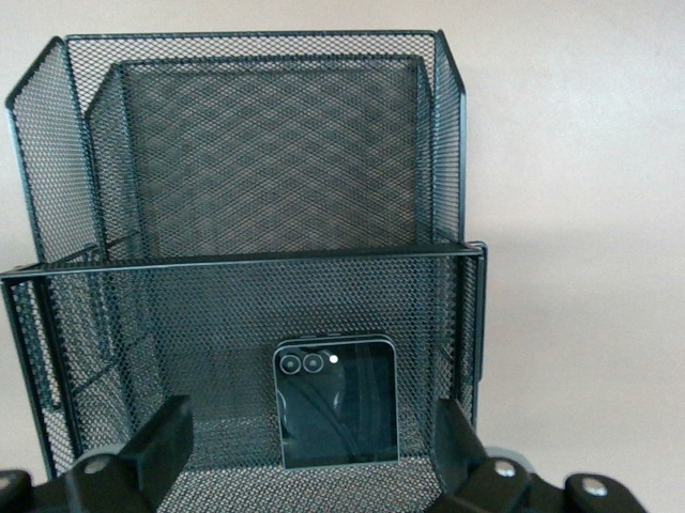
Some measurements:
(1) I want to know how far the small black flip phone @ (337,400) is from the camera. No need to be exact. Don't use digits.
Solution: ten inches
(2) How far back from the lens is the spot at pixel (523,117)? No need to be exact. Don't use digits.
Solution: fourteen inches
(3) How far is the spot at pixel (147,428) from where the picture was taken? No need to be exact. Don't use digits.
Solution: five inches
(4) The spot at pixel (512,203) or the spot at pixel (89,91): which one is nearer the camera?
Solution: the spot at pixel (89,91)
